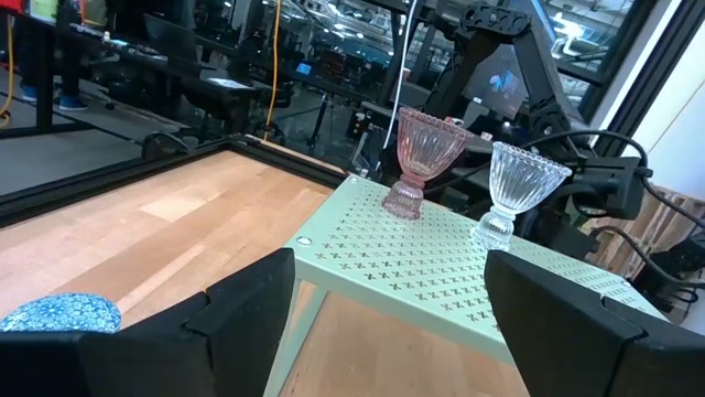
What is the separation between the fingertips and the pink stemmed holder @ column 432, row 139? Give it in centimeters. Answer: My estimate: 20.2 centimetres.
